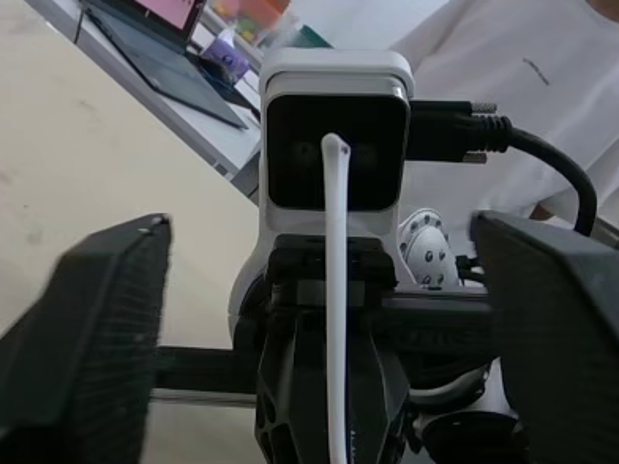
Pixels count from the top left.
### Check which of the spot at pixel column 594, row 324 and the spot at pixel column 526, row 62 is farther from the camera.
spot at pixel column 526, row 62

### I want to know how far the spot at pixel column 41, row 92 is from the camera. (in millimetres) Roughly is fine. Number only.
513

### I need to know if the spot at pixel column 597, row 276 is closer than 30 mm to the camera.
No.

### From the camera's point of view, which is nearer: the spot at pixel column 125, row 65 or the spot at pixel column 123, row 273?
spot at pixel column 123, row 273

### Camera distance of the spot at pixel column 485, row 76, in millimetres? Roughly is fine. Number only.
949

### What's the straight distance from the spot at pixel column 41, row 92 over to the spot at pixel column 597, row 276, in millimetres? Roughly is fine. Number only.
529

